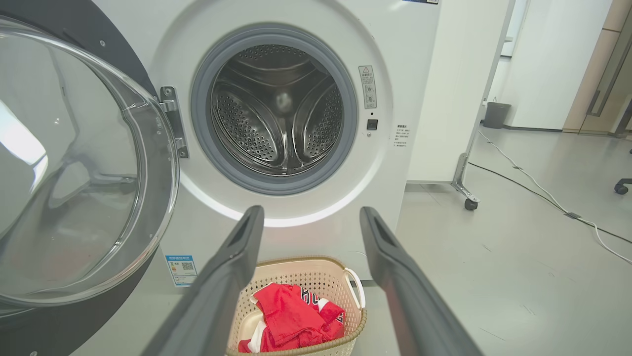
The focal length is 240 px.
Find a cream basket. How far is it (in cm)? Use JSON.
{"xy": [319, 273], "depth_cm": 57.9}
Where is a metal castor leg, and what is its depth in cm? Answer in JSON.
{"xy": [470, 204], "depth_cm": 108.5}
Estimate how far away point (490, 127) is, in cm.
269.9
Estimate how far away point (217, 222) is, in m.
0.527
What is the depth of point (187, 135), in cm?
46.6
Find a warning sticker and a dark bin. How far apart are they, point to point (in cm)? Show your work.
Warning sticker: pixel (365, 68), depth: about 41.7 cm
Dark bin: pixel (496, 112), depth: about 262.4 cm
Offset across the image: about 202.6 cm
Depth offset = 262.4 - 41.7 = 220.7 cm
Straight-line distance = sqrt(offset across the image^2 + depth offset^2) = sqrt(202.6^2 + 220.7^2) = 299.6 cm
